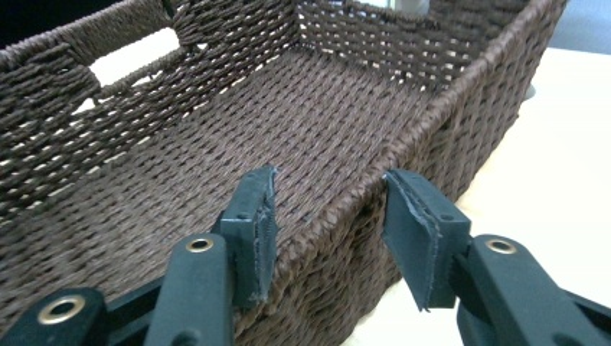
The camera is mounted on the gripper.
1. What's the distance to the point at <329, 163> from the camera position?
I'd say 259 millimeters.
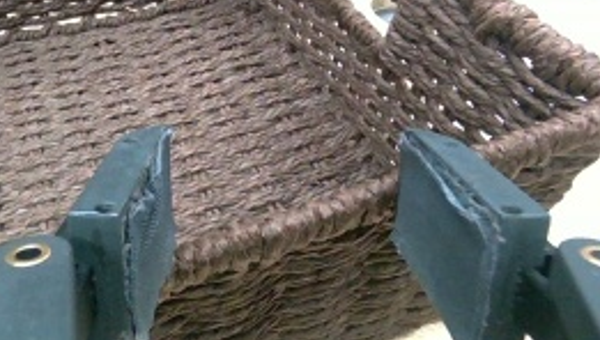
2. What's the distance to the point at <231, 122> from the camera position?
I'd say 280 millimeters.
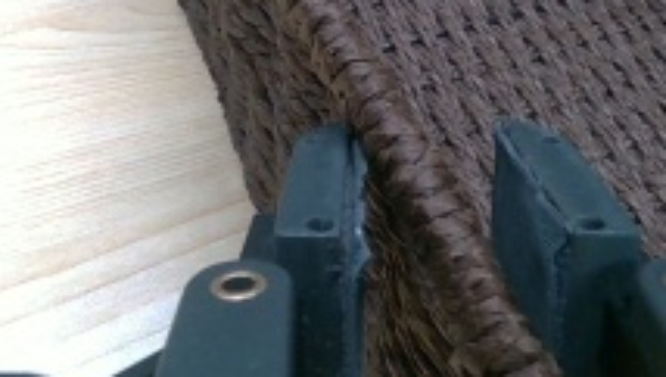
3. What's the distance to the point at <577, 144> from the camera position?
I'd say 232 millimeters.
